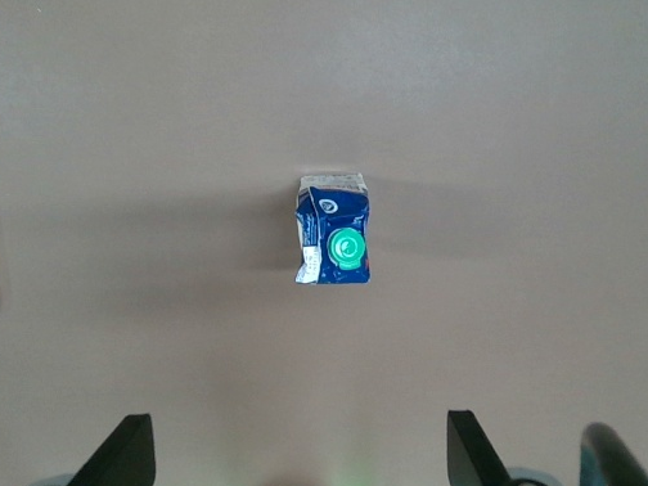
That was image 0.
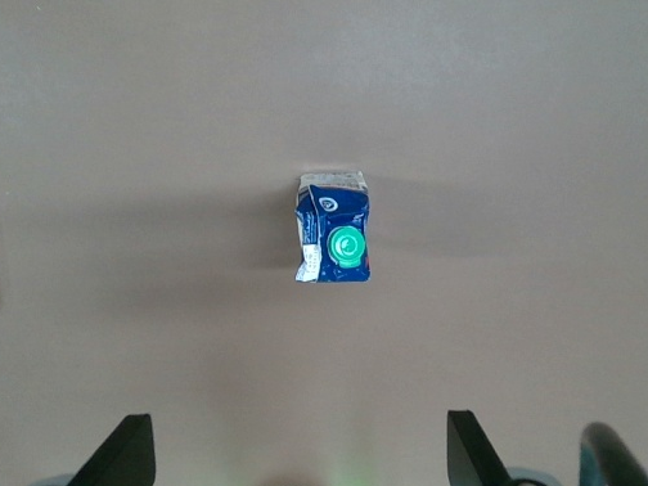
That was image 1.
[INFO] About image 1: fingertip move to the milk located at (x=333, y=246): 14 millimeters to the right / 22 millimeters up / 271 millimeters forward.
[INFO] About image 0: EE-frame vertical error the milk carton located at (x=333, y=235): 31 millimeters up.
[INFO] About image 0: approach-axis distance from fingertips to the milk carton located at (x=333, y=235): 272 millimeters.
